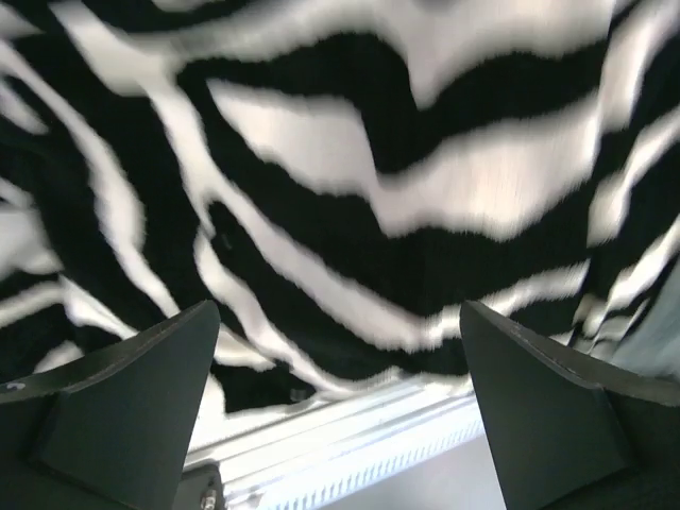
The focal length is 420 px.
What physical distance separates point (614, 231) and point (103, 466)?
11.97 inches

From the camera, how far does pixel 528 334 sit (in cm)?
11.1

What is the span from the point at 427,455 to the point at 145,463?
0.529m

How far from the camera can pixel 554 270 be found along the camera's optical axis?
0.901 ft

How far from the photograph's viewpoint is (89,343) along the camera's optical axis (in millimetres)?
304

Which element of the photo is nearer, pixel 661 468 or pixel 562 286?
pixel 661 468

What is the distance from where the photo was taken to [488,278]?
0.889 feet

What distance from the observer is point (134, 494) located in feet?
0.300

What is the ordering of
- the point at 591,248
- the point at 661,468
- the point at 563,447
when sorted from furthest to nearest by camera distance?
the point at 591,248, the point at 563,447, the point at 661,468

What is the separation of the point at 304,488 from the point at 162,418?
423mm

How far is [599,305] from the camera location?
28.8 centimetres

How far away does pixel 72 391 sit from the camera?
0.236 feet

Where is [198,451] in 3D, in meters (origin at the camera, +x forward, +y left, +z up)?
(0.387, 0.130, -0.177)

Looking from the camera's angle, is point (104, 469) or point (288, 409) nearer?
point (104, 469)

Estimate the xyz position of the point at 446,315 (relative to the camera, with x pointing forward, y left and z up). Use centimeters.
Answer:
(28.4, -7.5, -3.6)

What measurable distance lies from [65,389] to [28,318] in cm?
26.2

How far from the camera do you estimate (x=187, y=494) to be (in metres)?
0.390
